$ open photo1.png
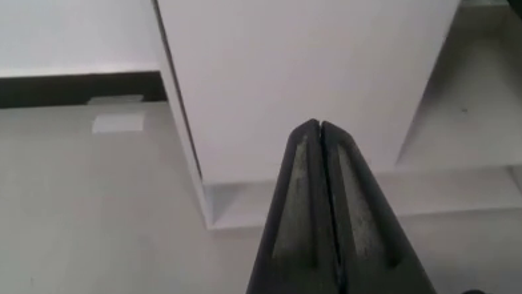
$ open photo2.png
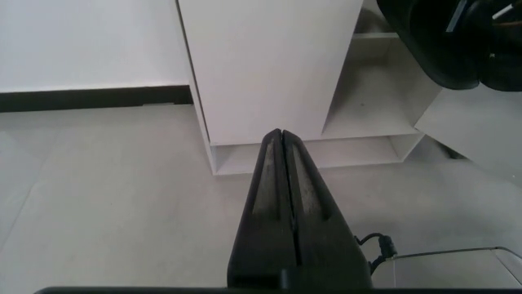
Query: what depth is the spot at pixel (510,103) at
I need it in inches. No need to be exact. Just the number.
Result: 14
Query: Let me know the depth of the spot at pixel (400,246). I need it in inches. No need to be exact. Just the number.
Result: 19
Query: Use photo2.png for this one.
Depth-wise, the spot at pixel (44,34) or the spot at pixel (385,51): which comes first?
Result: spot at pixel (44,34)
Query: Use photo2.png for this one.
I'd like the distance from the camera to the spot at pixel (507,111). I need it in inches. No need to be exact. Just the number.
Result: 15
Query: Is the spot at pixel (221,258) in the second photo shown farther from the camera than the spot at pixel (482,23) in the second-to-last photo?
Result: No.
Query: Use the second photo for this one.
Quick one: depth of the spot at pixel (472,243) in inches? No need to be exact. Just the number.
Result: 19
